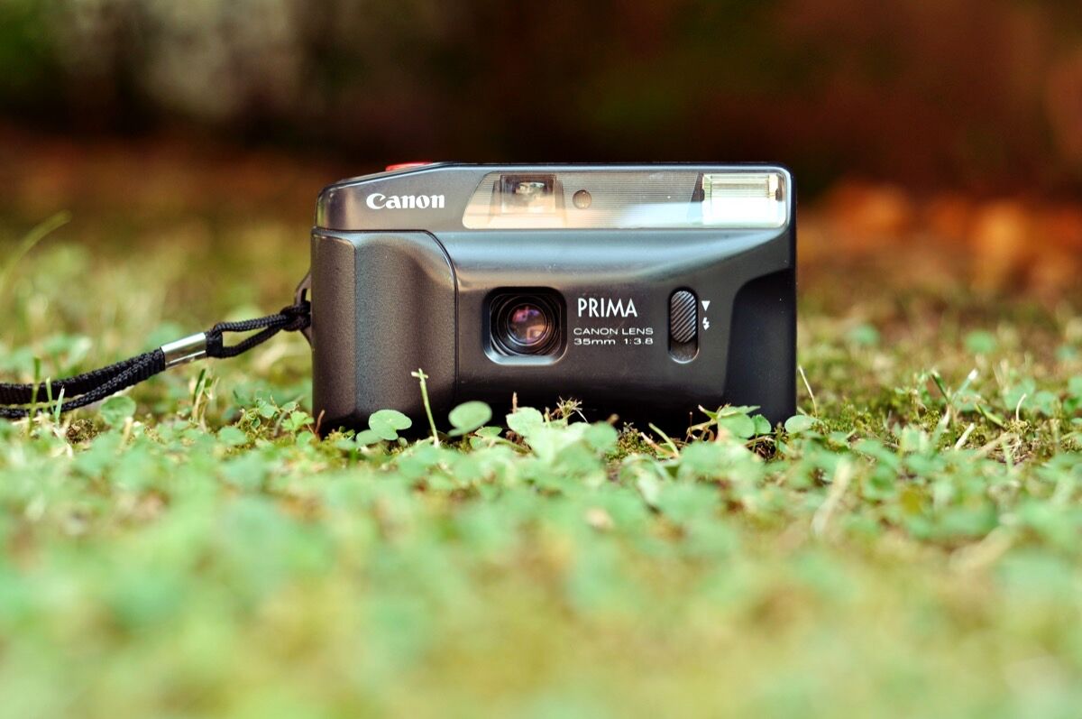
> I'd like to know the width of the camera lens near (525, 324). A rough figure will do.
around 2 cm
> How wide is the camera grip, so I know how far to open the claw? A rough figure will do.
around 4 cm
> the black camera near (556, 288) vs the camera flash, which is bigger irl
the black camera
> What depth would a depth sensor at the camera report for the camera grip? A rough figure will do.
around 48 cm
